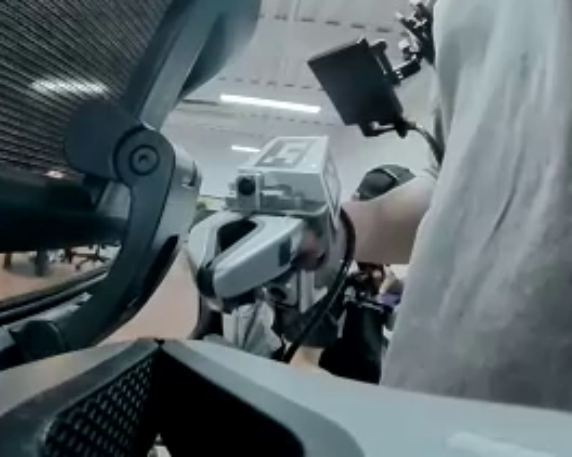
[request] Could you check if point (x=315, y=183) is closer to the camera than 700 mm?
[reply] yes
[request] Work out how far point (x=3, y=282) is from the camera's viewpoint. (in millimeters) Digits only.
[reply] 2096
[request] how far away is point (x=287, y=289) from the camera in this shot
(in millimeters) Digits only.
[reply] 319
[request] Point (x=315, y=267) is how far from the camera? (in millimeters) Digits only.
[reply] 343
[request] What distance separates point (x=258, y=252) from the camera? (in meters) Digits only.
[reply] 0.246
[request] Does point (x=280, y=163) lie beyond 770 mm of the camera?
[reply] no
